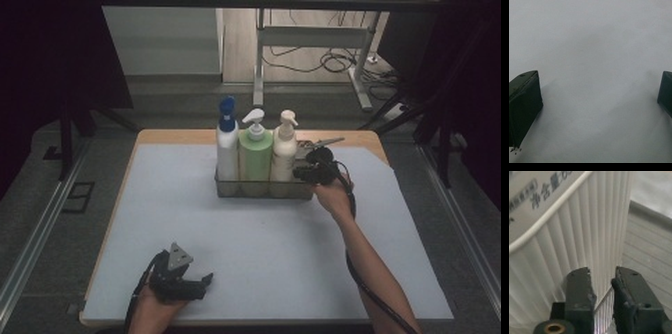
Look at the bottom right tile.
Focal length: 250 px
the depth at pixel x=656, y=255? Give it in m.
I'd estimate 0.19 metres.

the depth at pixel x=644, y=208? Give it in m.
I'd estimate 0.22 metres.

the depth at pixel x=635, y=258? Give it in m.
I'd estimate 0.19 metres.

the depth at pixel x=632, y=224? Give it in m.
I'd estimate 0.21 metres.

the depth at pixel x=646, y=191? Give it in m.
I'd estimate 0.21 metres.

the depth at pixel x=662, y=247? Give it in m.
I'd estimate 0.20 metres.

